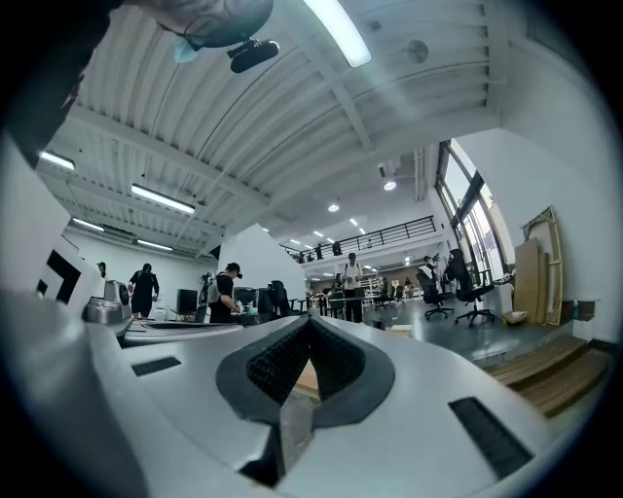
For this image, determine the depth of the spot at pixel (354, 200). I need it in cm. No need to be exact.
Around 712 centimetres.
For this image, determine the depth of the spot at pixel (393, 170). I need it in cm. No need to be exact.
Around 495 centimetres.
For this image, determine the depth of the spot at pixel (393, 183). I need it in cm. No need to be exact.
Around 548 centimetres.
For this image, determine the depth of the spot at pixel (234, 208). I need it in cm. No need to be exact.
Around 288 centimetres.
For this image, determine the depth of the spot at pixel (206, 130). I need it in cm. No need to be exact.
Around 127 centimetres.
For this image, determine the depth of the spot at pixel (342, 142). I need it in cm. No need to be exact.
Around 167 centimetres.
